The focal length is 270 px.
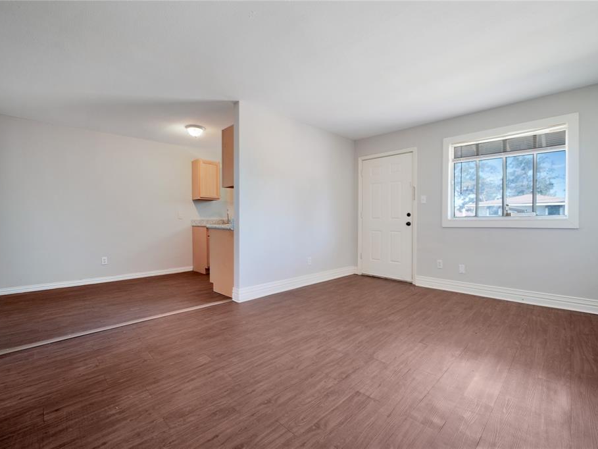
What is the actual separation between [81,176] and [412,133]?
5.42 m

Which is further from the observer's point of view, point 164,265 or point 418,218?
point 164,265

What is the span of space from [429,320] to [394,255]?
189 centimetres

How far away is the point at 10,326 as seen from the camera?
2.61 m

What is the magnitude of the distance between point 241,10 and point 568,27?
249 centimetres

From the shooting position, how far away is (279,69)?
2.65 meters

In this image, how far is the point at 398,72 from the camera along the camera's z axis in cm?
273

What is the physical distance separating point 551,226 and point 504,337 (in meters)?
1.73

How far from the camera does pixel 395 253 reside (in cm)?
461

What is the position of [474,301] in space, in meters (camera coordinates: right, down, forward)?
(2.24, 0.98, 3.47)

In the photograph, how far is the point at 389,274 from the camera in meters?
4.69

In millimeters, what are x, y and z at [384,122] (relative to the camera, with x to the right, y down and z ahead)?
(1320, -1571, 4183)

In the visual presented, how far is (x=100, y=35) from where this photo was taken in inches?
82.9

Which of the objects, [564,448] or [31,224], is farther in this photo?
[31,224]

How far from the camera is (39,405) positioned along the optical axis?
4.89ft

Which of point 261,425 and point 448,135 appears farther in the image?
point 448,135

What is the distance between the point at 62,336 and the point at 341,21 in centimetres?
352

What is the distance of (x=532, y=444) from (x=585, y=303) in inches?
109

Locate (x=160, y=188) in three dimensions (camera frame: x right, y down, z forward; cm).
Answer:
(-269, -70, 520)

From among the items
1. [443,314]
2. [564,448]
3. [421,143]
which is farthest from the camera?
[421,143]

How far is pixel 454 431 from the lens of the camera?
1332mm

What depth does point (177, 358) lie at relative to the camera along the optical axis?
2.02 meters

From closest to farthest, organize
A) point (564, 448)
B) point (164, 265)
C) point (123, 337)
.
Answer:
point (564, 448) < point (123, 337) < point (164, 265)
